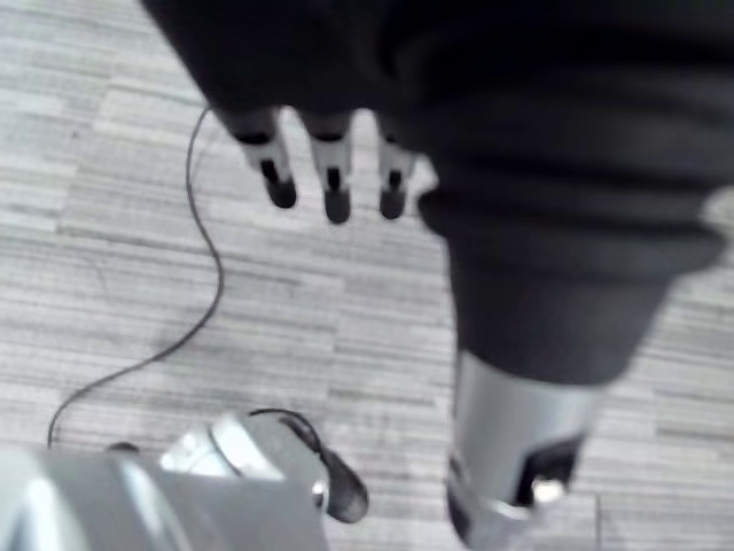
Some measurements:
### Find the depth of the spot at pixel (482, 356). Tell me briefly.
It's 6.4 cm away.

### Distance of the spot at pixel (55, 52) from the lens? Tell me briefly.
About 62.9 cm from the camera.

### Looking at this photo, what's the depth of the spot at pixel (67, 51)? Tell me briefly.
It's 63.3 cm away.

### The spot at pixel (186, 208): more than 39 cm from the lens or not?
Yes.

